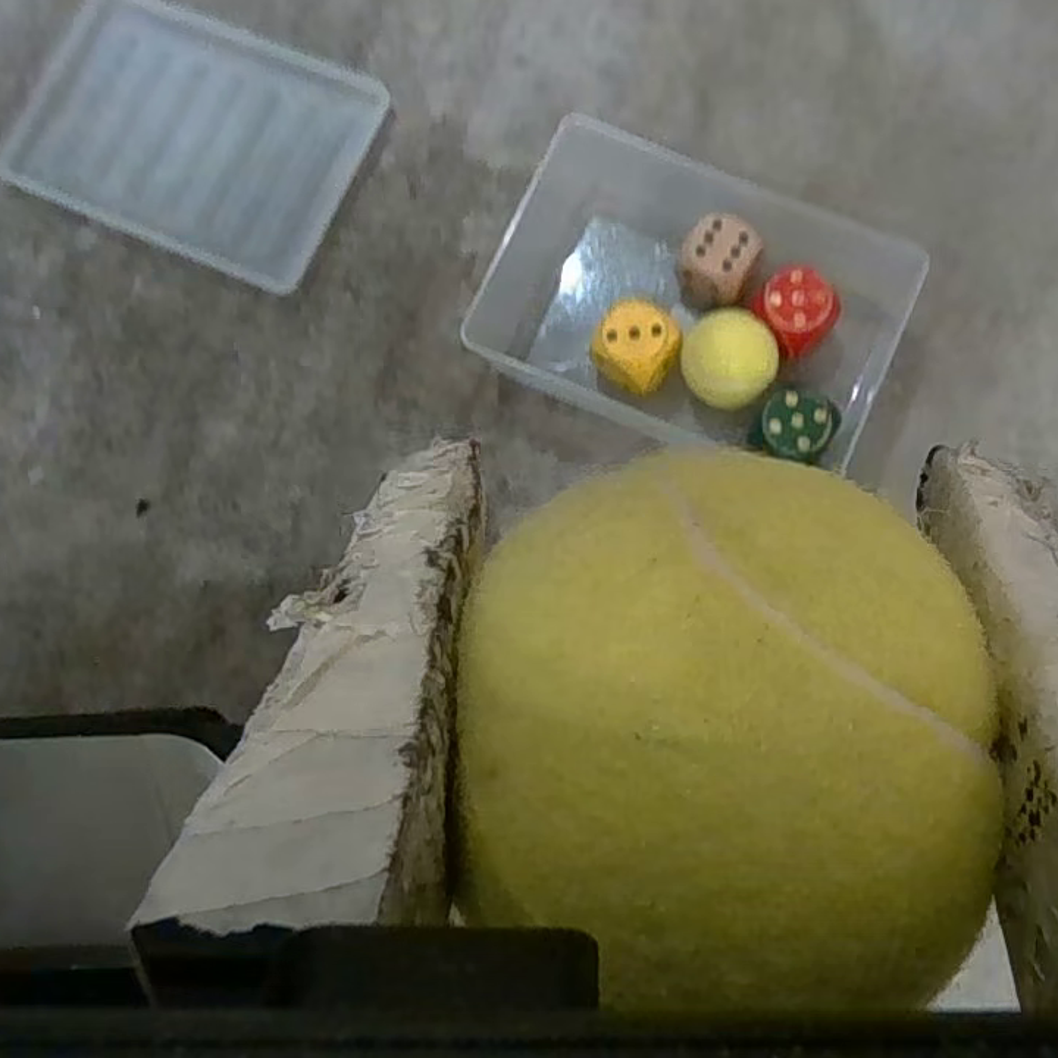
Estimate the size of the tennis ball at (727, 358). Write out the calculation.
True size ≈ 6.4 cm
Endpoints: (693, 393), (763, 324)
Apparent size = √((763 − 693)² + (393 − 324)²) = 98 px
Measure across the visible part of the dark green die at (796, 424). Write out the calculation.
True size ≈ 4.8 cm
Endpoints: (761, 409), (829, 440)
Apparent size = √((829 − 761)² + (440 − 409)²) = 75 px
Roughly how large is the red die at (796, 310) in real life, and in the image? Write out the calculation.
True size ≈ 5.2 cm
Endpoints: (767, 281), (822, 336)
Apparent size = √((822 − 767)² + (336 − 281)²) = 78 px
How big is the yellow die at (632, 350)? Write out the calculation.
True size ≈ 5.8 cm
Endpoints: (613, 383), (658, 307)
Apparent size = √((658 − 613)² + (383 − 307)²) = 88 px
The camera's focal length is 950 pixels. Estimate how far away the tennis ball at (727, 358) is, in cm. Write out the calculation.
Distance = focal length × true size / apparent size = 950 × 6.4 / 98 = 62.0 cm
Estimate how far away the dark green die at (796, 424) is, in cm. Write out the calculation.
Distance = focal length × true size / apparent size = 950 × 4.8 / 75 = 60.8 cm
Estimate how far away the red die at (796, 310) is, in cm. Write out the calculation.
Distance = focal length × true size / apparent size = 950 × 5.2 / 78 = 63.3 cm
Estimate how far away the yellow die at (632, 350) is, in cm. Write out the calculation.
Distance = focal length × true size / apparent size = 950 × 5.8 / 88 = 62.6 cm
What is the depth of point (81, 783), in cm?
41.2
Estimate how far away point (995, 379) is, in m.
0.665
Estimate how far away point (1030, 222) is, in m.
0.681
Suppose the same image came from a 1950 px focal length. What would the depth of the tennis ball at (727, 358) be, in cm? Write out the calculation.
Distance = focal length × true size / apparent size = 1950 × 6.4 / 98 = 127.3 cm
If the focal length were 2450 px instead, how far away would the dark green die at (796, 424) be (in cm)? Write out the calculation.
Distance = focal length × true size / apparent size = 2450 × 4.8 / 75 = 156.8 cm
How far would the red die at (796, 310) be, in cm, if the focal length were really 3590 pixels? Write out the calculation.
Distance = focal length × true size / apparent size = 3590 × 5.2 / 78 = 239.3 cm
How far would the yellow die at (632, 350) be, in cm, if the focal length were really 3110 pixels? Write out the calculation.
Distance = focal length × true size / apparent size = 3110 × 5.8 / 88 = 205.0 cm
